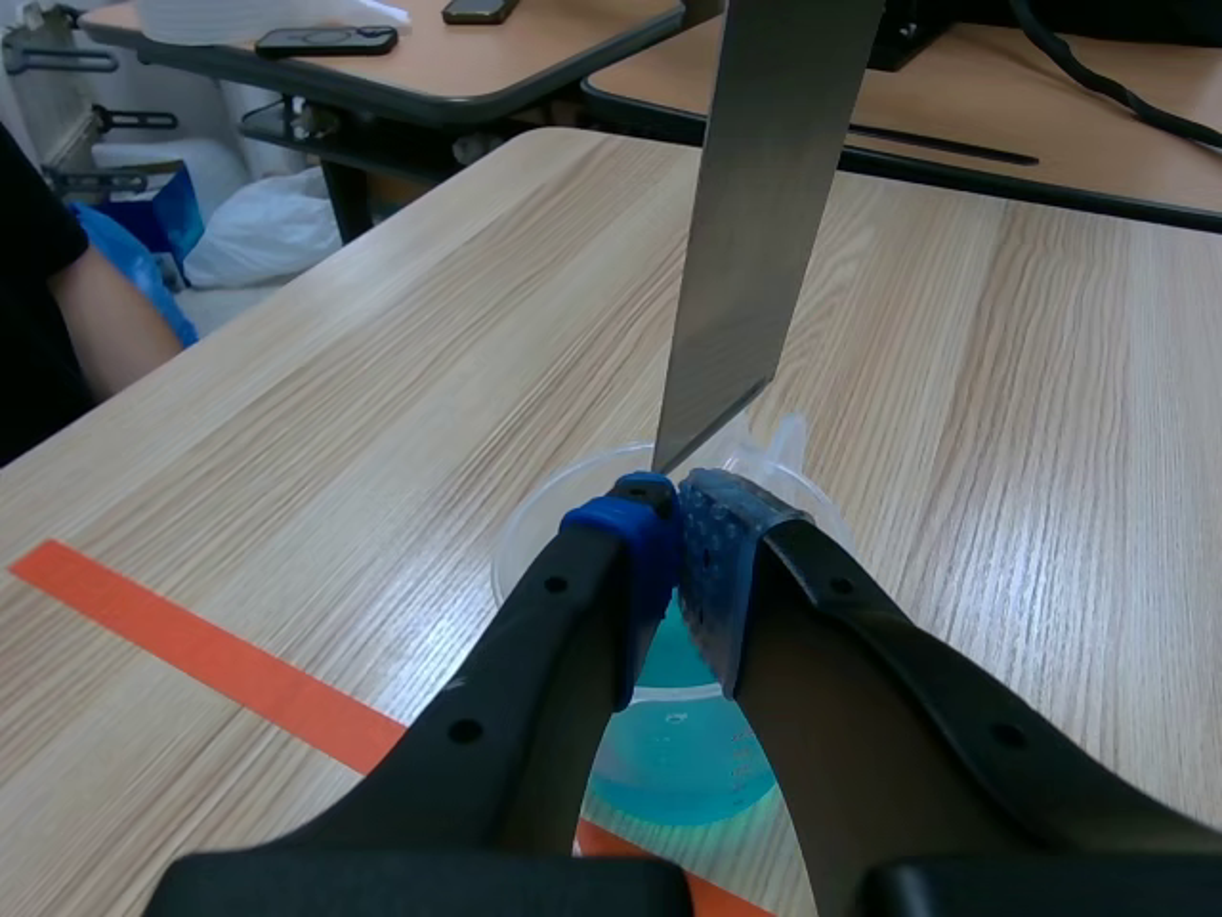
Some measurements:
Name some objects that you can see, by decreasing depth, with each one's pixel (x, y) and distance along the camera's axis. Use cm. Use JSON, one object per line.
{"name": "white plastic bag", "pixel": [281, 226], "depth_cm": 177.1}
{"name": "blue box", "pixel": [165, 216], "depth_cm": 171.5}
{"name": "black smartphone", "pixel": [340, 41], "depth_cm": 83.3}
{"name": "orange tape strip", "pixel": [335, 723], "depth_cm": 26.1}
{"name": "white plastic container", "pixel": [682, 753], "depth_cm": 19.1}

